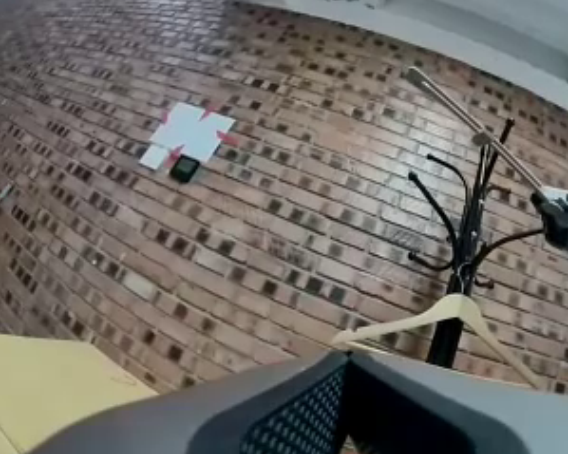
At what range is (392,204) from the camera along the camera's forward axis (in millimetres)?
892

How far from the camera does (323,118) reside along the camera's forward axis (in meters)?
1.038

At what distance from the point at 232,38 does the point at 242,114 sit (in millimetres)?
529

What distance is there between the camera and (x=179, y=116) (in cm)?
113.0

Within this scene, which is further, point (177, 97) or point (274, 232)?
point (177, 97)

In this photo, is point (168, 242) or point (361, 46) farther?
point (361, 46)

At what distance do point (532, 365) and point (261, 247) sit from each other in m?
0.956

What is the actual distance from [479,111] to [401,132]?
40.1cm

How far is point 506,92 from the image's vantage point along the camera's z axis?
0.993 metres

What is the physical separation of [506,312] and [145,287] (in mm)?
1159

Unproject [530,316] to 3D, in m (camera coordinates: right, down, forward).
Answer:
(0.782, 0.309, 0.698)

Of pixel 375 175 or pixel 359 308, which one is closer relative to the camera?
pixel 359 308

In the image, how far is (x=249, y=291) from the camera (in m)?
0.864

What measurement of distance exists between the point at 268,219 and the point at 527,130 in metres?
1.149

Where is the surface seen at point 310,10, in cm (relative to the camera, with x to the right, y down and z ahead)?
(9.8, -115.7, 130.3)

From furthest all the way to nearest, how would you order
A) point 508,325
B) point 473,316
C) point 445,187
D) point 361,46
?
point 361,46, point 445,187, point 508,325, point 473,316

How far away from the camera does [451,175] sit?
2.936 feet

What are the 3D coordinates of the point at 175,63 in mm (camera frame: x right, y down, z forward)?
(-545, -768, 1258)

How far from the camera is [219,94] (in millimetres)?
1146

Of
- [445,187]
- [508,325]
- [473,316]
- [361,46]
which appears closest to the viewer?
[473,316]

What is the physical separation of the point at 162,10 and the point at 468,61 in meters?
1.778

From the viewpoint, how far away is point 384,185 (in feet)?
3.005

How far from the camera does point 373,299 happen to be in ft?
2.641
